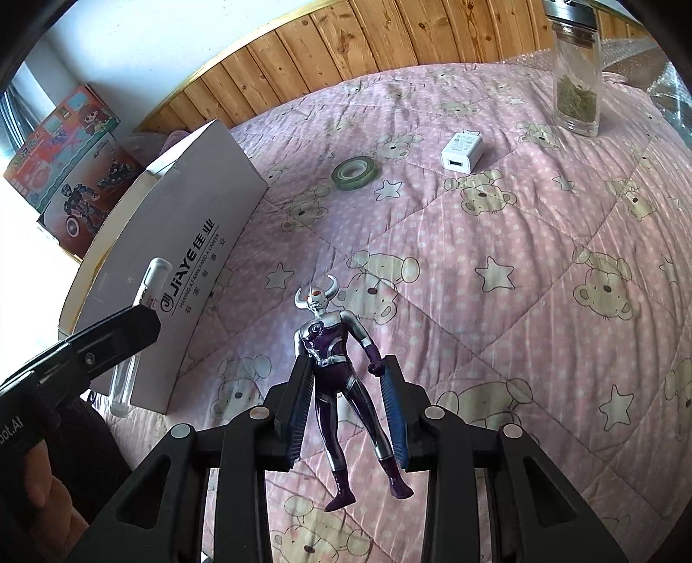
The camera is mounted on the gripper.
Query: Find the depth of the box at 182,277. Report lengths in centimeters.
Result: About 22.2cm.
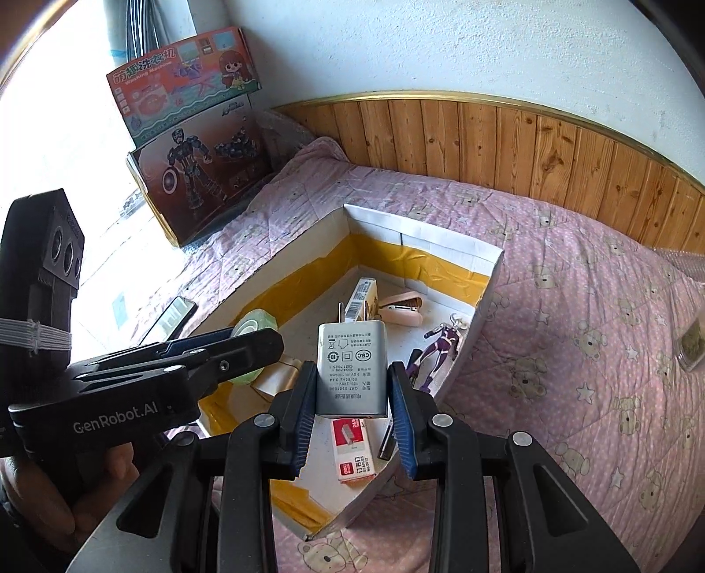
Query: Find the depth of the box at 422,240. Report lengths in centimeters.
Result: About 30.9cm.
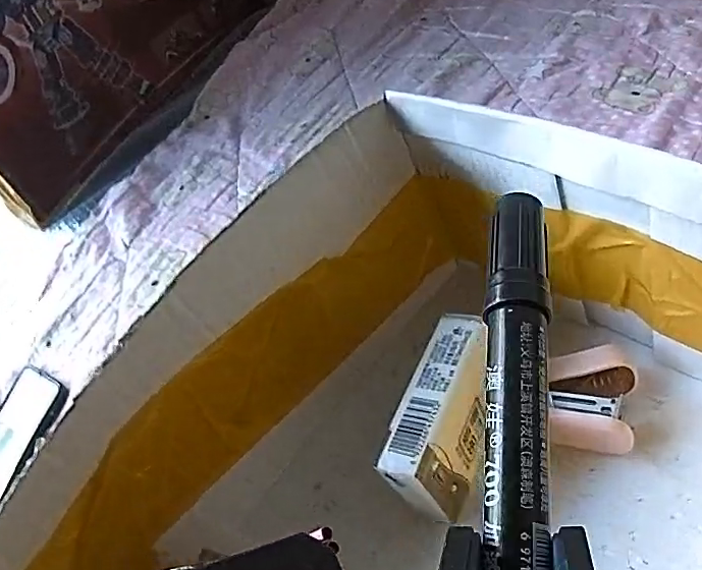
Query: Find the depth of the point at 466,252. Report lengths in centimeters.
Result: About 33.0cm.
